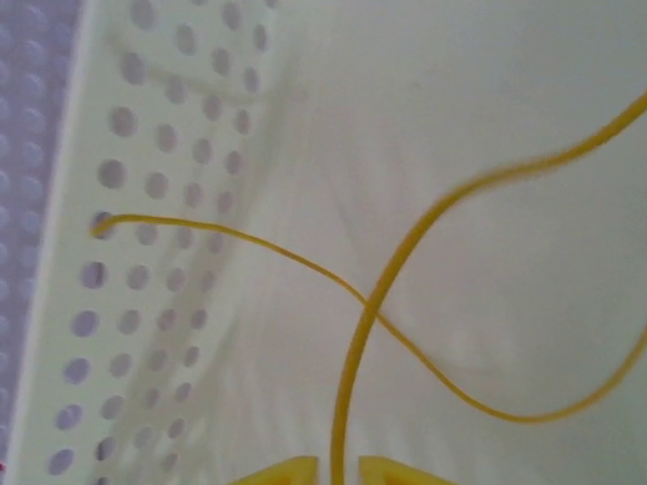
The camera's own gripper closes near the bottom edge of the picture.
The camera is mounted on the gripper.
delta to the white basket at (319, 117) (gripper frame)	left by 0.6 centimetres, up by 5.2 centimetres and forward by 12.5 centimetres
